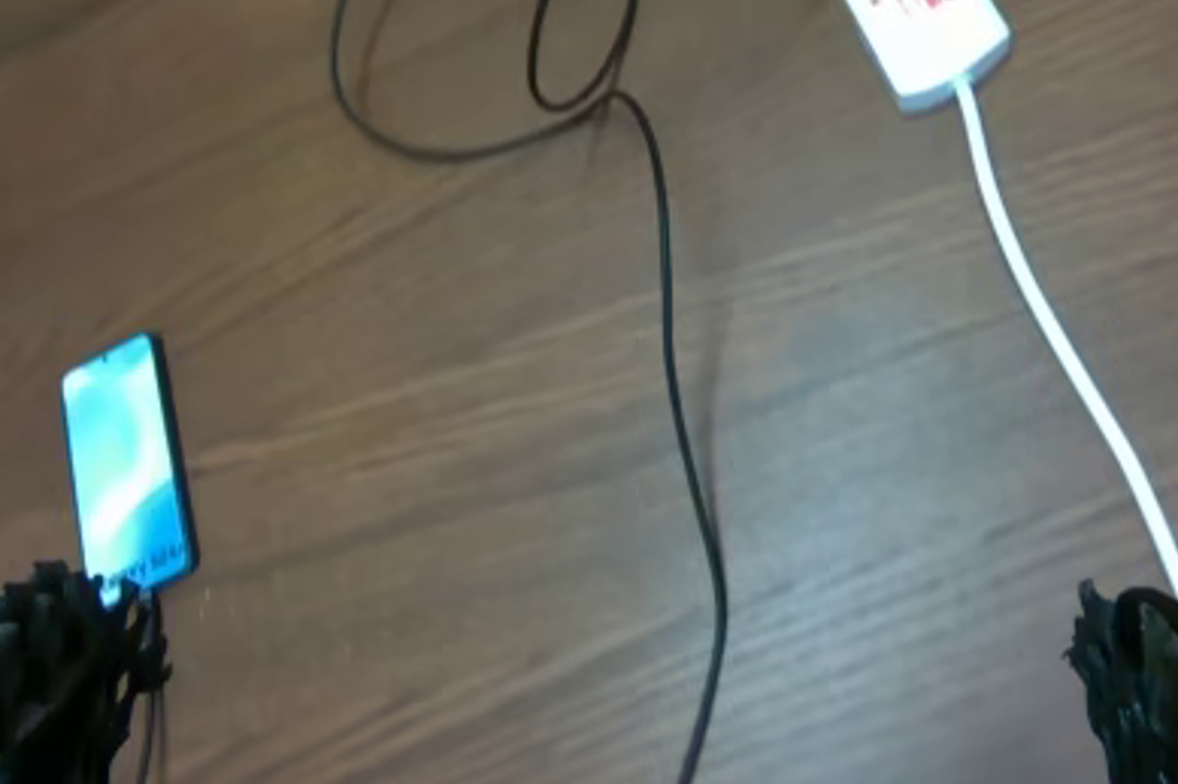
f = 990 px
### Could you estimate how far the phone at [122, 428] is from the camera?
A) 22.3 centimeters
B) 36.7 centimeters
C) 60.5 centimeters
C

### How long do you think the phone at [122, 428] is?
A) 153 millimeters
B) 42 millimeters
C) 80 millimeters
A

